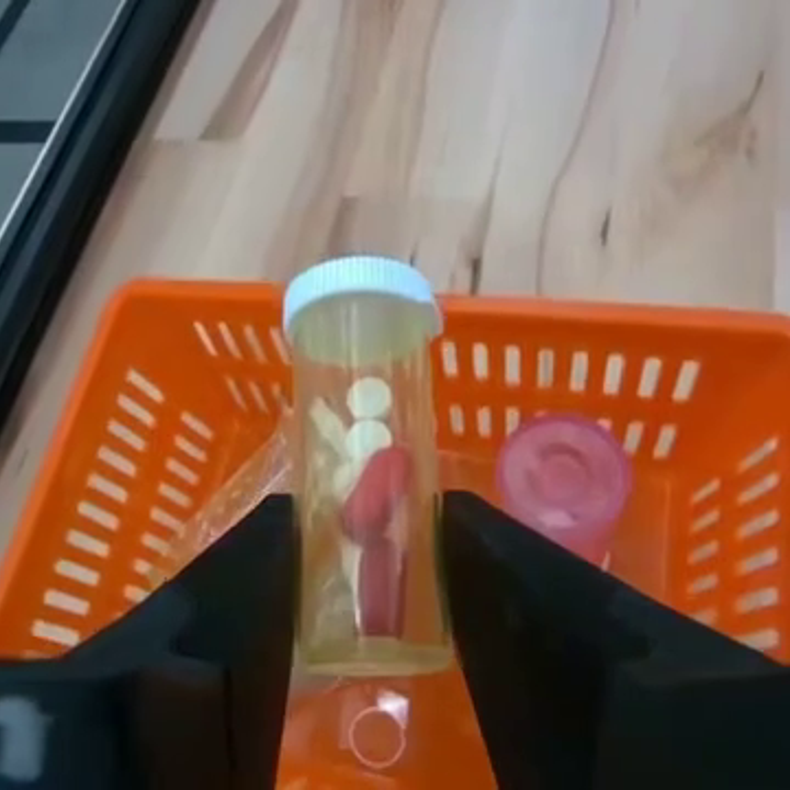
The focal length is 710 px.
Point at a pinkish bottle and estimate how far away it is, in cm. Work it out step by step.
Pixel: (567, 470)
Edges: (503, 446), (623, 505)
Size in the image = √((623 - 503)² + (505 - 446)²) = 134 px
True size ≈ 2.2 cm
Distance from the camera = focal length × true size / size in the image = 710 × 2.2 / 134 = 11.7 cm
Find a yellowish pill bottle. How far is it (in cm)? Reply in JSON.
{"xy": [365, 439], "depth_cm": 9.8}
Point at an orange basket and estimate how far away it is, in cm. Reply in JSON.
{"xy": [703, 350], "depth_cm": 13.5}
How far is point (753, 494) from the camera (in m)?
0.133
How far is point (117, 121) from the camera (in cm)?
27.7
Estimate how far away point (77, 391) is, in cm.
16.6
